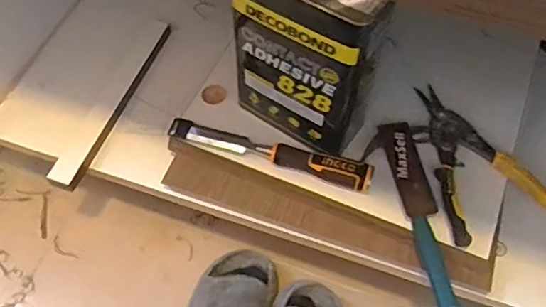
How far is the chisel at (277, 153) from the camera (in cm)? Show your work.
Endpoints: (173, 121), (370, 180)
Real size ≈ 26.9 cm
Apparent size = √((370 − 173)² + (180 − 121)²) = 206 px
Focal length ≈ 550 px
Depth = focal length × real size ÷ apparent size = 550 × 26.9 ÷ 206 = 71.8 cm
